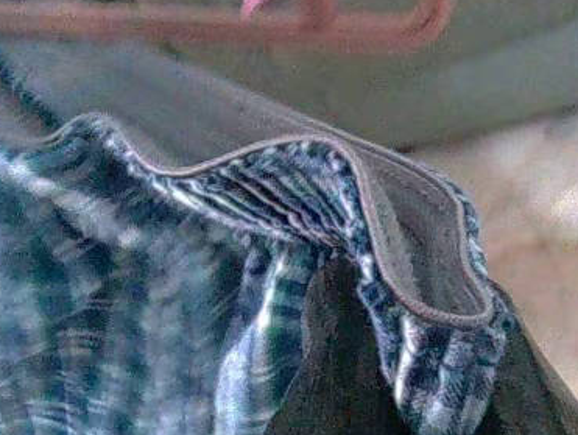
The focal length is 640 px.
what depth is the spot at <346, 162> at About 79 mm from the camera.
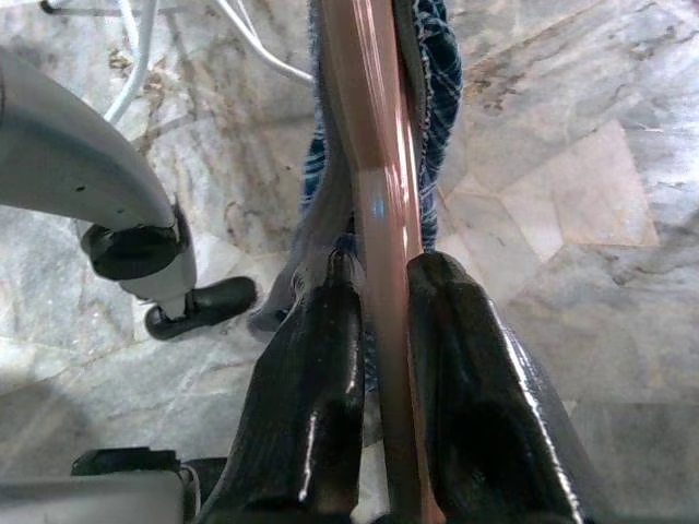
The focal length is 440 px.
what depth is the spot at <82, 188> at About 325 mm from the camera.
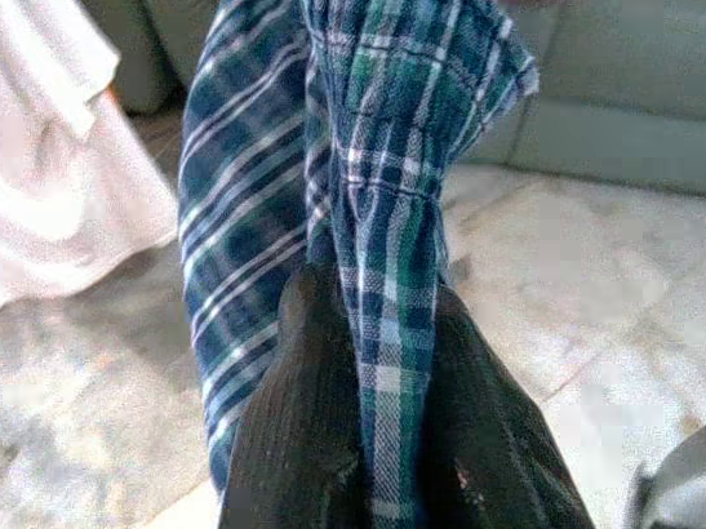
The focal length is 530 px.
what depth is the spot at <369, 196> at About 65 mm from the camera.
